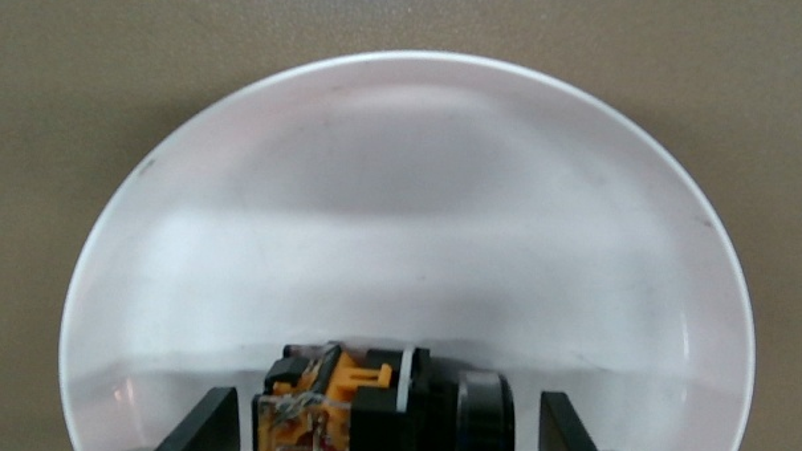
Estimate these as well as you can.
* **distance, fingertips to the orange switch at (378, 441):** 1.4 inches.
